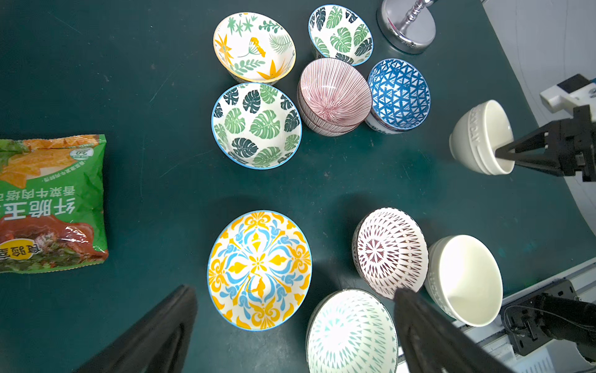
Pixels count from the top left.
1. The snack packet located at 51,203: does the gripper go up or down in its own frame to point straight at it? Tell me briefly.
It's down in the gripper's frame.
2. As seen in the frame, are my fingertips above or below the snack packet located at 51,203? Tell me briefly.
In the frame, the fingertips are below the snack packet located at 51,203.
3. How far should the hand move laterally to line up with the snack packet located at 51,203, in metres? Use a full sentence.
Compared with the fingertips, the snack packet located at 51,203 sits off to the side by 0.256 m to the left.
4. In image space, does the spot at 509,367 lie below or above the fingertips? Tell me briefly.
The spot at 509,367 appears below the fingertips in the shot.
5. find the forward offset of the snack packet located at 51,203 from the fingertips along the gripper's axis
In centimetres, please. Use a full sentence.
The forward offset of the snack packet located at 51,203 from the gripper's fingertips along the gripper's axis is 12.3 cm.
